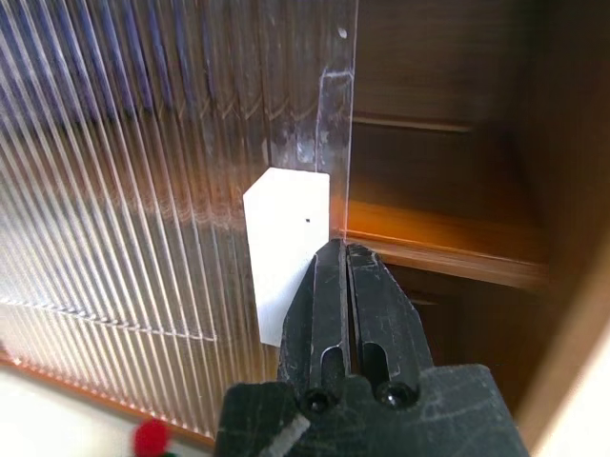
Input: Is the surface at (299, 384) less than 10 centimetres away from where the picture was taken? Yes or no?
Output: Yes
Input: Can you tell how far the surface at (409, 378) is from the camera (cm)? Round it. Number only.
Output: 7
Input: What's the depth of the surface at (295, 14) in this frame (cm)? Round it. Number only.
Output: 10
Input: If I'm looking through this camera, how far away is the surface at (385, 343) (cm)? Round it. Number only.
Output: 7
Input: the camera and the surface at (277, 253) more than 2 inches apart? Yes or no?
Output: Yes
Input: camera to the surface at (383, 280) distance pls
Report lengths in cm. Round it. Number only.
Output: 9
